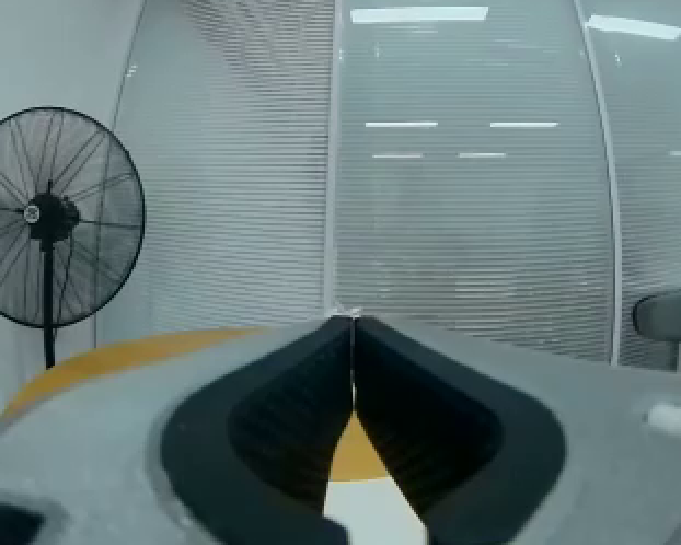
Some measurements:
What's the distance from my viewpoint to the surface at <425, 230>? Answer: 115.2 cm
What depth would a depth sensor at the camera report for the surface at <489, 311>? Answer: 115.8 cm
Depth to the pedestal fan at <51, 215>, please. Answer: 94.7 cm
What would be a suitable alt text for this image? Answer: A wrist camera's view over closed dark gripper jaws toward an office partition.
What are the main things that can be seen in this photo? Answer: Gripper jaws, black fan, glass partition, blinds
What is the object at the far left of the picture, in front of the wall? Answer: It is a black fan with a round wire cage on a stand.
